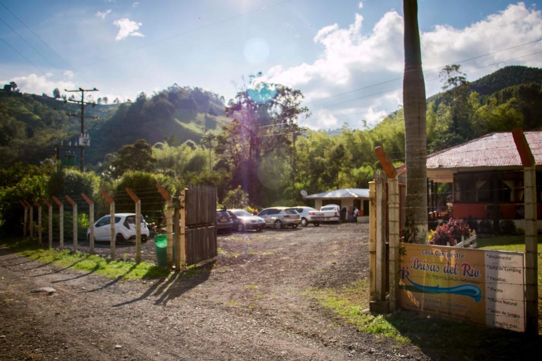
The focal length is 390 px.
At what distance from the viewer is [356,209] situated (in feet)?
116

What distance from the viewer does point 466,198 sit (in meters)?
18.5

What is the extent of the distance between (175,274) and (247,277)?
76.9 inches

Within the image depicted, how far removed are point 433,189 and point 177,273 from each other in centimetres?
2051

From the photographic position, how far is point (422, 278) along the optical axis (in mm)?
5899

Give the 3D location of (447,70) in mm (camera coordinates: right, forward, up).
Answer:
(19183, 42663, 12022)

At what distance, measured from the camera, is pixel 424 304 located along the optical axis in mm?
5815

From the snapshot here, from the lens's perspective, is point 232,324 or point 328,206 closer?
point 232,324

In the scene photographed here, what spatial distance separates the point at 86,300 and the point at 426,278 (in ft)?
20.5

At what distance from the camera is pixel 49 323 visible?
20.0ft

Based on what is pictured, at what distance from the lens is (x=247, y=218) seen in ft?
81.1

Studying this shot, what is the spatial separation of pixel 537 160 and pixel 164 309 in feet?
49.0

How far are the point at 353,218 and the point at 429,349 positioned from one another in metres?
31.8

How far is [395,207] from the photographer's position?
20.5 ft

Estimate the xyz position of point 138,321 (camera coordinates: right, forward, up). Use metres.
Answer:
(-2.08, 6.21, -2.23)

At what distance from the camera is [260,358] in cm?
464

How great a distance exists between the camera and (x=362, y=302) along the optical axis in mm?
6957

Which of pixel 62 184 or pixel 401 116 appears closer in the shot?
pixel 62 184

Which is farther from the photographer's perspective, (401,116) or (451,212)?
(401,116)

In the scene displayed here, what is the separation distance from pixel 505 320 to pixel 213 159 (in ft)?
237

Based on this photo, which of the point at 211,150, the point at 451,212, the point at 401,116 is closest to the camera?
the point at 451,212

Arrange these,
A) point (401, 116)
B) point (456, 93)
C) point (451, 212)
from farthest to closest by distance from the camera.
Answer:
point (401, 116)
point (456, 93)
point (451, 212)

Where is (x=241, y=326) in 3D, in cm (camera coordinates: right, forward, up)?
(-44, 591, -219)
